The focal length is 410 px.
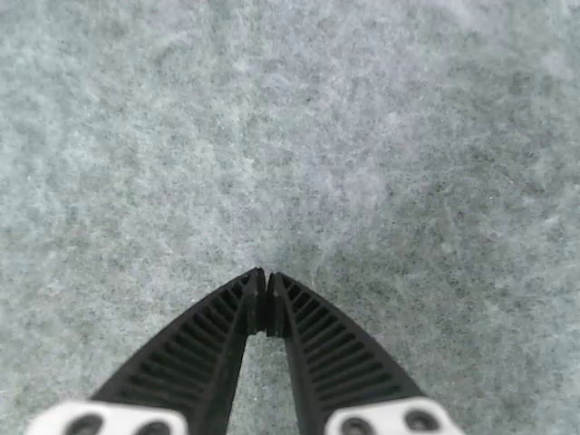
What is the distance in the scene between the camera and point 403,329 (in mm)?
164

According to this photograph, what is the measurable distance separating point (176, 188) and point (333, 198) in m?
0.065

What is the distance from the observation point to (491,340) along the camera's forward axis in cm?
16.3

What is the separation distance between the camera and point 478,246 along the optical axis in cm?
16.5

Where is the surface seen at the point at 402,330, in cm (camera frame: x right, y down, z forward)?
(4.7, 4.6, 16.4)

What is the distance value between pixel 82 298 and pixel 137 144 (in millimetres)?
68

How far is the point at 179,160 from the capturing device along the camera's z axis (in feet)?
0.565

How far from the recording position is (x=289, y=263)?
168 mm

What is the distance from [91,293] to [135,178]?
5.1 centimetres

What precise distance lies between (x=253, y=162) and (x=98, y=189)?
0.216ft

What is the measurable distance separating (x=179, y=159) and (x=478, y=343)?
0.141 meters

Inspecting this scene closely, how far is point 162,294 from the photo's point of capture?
6.69 inches

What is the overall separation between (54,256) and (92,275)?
0.71 inches

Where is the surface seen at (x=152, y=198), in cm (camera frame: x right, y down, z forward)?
(-5.5, -0.7, 17.2)

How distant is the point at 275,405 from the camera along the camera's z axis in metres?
0.167

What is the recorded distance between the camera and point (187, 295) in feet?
0.557

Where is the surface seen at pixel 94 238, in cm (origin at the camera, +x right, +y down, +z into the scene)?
(-8.0, 1.0, 17.2)

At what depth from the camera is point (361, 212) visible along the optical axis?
167 mm
